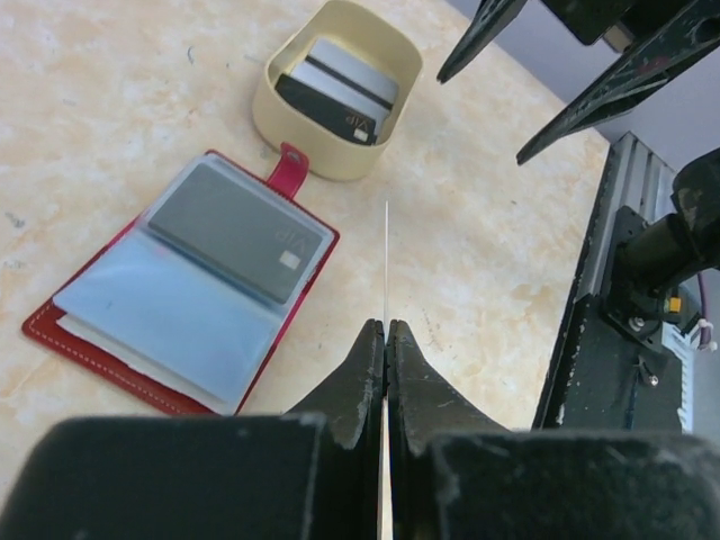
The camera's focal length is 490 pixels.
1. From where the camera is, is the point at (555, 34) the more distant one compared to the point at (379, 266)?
yes
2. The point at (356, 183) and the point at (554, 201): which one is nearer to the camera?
the point at (356, 183)
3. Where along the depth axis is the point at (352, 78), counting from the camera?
436 mm
